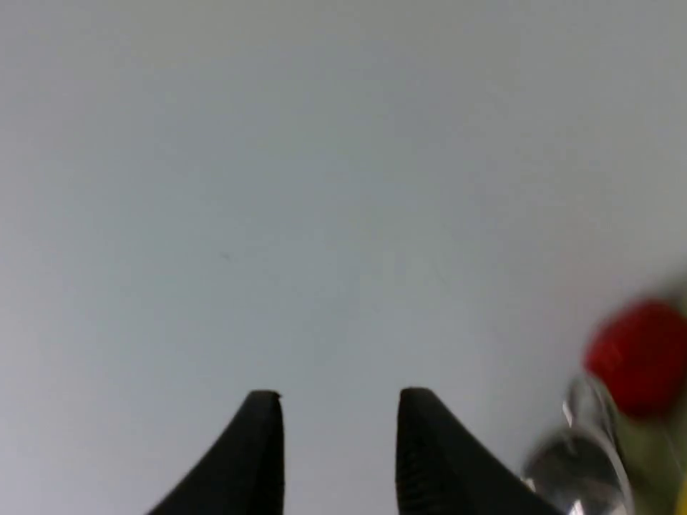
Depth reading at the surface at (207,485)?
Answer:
8.3 cm
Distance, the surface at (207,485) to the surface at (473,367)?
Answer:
33.7 cm
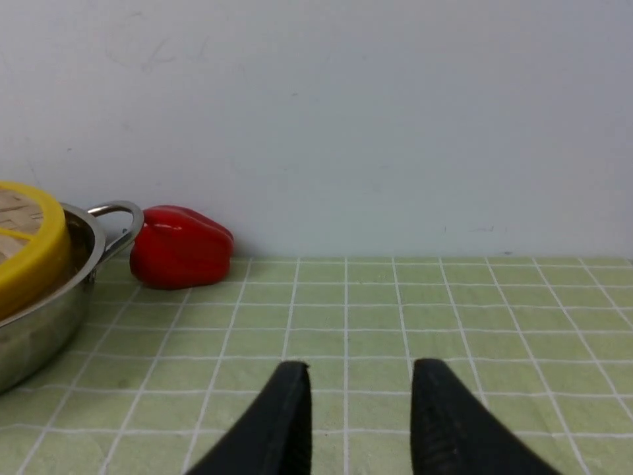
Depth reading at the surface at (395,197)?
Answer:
59.0 cm
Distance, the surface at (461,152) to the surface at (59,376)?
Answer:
39.2 cm
